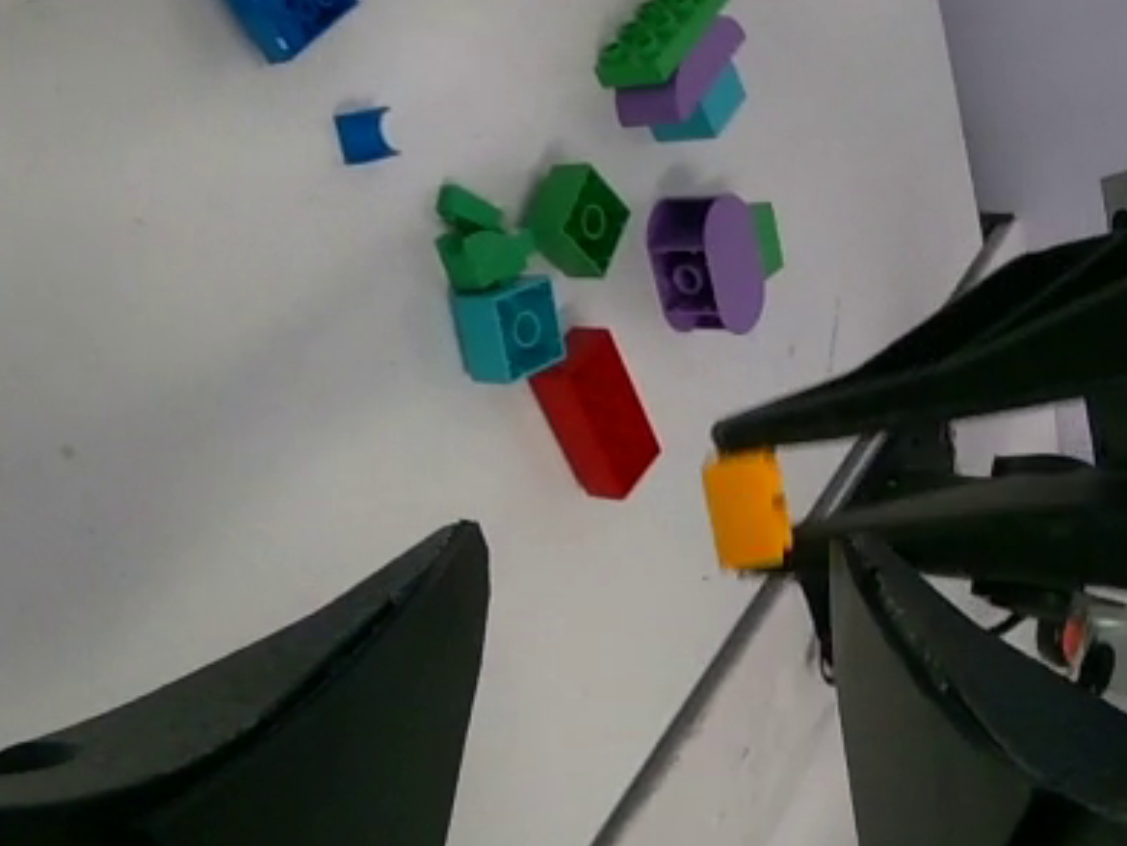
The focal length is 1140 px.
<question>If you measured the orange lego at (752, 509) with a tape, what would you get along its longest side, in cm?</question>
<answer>1.8 centimeters.</answer>
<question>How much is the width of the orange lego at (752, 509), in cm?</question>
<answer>1.1 centimeters.</answer>
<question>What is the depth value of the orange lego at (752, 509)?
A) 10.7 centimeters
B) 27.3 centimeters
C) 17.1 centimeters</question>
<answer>C) 17.1 centimeters</answer>
